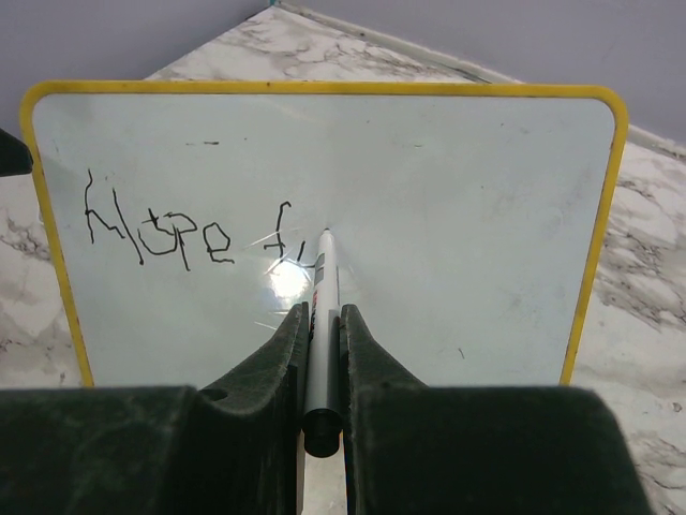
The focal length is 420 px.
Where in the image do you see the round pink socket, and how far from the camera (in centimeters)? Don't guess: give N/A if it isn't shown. N/A
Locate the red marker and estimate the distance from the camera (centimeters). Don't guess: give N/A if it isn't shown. N/A
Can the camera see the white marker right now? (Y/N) Y.
